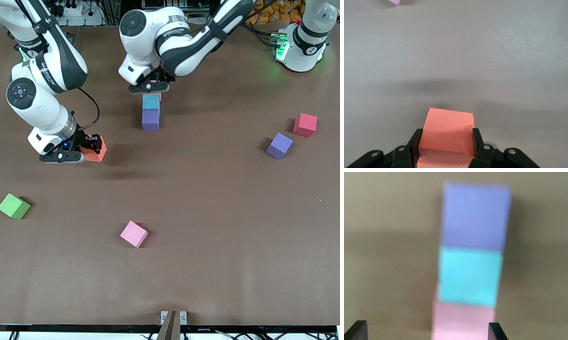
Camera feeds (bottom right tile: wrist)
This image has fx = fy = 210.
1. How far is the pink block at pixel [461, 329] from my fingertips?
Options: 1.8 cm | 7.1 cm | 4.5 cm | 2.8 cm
7.1 cm
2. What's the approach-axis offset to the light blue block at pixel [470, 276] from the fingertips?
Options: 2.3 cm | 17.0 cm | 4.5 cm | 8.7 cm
4.5 cm
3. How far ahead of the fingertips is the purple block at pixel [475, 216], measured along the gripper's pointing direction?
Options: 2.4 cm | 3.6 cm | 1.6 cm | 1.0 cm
3.6 cm
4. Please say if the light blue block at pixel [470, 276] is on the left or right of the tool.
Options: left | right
right
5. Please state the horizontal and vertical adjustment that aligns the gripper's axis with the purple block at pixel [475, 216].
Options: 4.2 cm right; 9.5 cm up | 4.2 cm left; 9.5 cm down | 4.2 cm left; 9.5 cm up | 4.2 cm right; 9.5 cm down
4.2 cm right; 9.5 cm up
